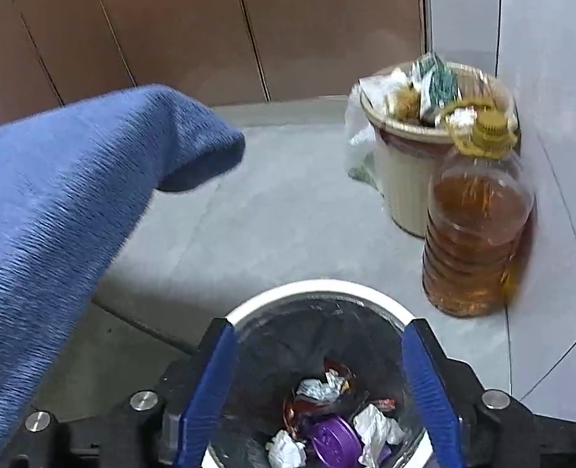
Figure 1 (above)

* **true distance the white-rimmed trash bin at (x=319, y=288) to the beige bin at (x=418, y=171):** 31.0 cm
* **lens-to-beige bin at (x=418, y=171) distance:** 59.0 cm
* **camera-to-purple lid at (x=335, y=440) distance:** 40.2 cm
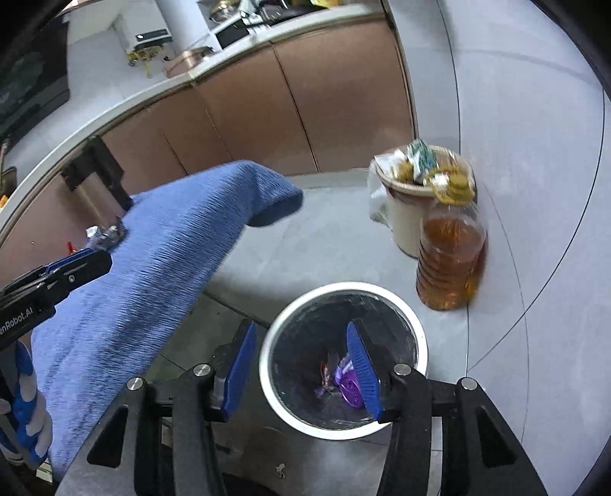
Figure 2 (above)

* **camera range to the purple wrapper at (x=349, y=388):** 41.1 cm
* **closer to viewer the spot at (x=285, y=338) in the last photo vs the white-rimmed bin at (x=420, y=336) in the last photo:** the white-rimmed bin at (x=420, y=336) in the last photo
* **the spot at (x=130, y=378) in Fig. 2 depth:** 18.0 cm
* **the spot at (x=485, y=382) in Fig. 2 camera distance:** 29.2 cm
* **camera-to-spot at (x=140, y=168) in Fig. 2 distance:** 68.3 cm
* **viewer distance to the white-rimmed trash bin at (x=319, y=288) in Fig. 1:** 39.6 cm
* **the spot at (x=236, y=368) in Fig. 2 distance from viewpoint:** 8.1 cm
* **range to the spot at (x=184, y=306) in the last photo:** 25.5 cm
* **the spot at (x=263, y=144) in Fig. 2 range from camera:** 100.6 cm
